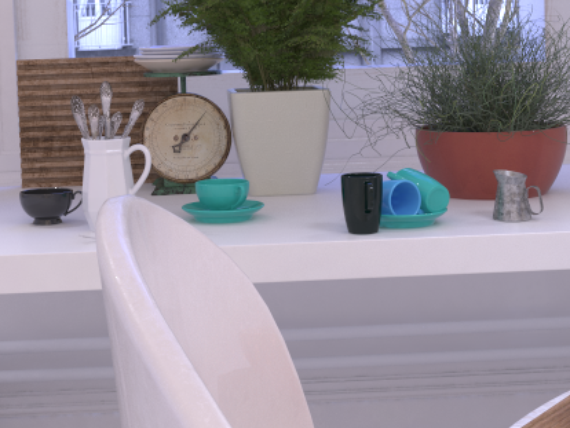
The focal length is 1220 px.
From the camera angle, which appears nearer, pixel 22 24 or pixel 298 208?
pixel 298 208

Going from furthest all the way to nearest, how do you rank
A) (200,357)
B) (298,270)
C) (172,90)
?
(172,90) > (298,270) > (200,357)

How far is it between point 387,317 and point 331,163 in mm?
354

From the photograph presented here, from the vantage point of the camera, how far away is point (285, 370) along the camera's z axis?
0.54m

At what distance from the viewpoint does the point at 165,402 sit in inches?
9.3

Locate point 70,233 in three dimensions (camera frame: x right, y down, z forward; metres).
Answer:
(-0.30, 0.03, 1.70)

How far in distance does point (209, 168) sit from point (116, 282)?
1828mm

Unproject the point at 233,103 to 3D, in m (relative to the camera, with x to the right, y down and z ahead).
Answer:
(-0.08, -0.18, 1.97)

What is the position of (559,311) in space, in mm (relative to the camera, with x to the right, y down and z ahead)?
(586, 206, 2689)

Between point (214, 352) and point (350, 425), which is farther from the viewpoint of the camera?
point (350, 425)

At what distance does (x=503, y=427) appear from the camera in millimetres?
2678

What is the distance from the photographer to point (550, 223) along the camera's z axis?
167 cm

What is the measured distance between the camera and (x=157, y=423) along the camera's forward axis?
0.81 feet

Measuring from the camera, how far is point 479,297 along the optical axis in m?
2.67

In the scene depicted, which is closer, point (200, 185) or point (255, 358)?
point (255, 358)

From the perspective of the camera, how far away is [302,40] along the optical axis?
6.29 feet

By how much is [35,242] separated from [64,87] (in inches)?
25.6

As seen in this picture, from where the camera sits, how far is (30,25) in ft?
8.28

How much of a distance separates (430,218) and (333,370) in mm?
1058

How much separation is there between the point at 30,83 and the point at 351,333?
862 millimetres

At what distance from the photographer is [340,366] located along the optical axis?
102 inches

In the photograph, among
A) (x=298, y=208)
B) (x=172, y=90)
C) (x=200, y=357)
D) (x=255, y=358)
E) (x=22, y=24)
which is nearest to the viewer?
(x=200, y=357)

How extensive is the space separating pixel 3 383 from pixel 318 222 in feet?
3.49
